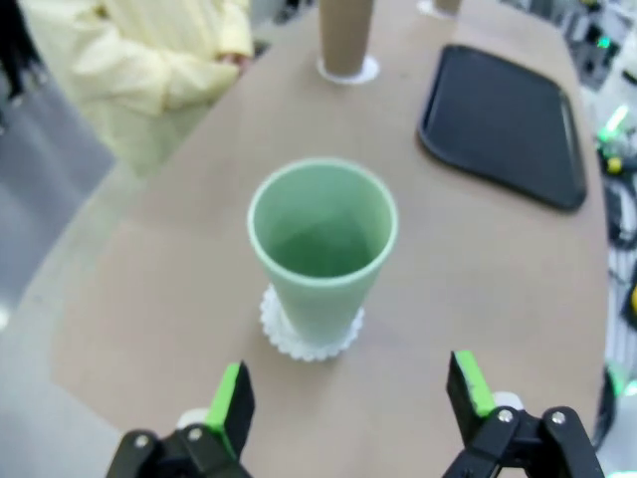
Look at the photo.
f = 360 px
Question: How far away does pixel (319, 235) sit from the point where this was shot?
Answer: Around 0.294 m.

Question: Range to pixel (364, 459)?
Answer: Around 0.283 m.

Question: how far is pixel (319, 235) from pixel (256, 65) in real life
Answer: Around 0.402 m.

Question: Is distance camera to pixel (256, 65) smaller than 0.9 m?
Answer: Yes.

